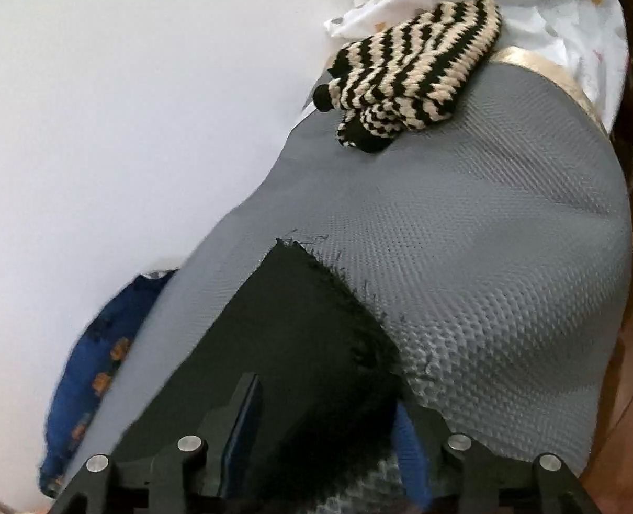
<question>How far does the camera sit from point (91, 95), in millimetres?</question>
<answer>Its depth is about 488 millimetres.</answer>
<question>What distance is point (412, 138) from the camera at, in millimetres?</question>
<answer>341 millimetres.</answer>
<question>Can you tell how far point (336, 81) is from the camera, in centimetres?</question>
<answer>Maybe 41.7 centimetres.</answer>
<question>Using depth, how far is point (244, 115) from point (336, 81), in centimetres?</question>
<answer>They're about 26.5 centimetres apart.</answer>
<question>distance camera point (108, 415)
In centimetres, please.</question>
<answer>42.5 centimetres, roughly.</answer>
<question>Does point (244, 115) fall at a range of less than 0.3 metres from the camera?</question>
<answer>Nope.</answer>
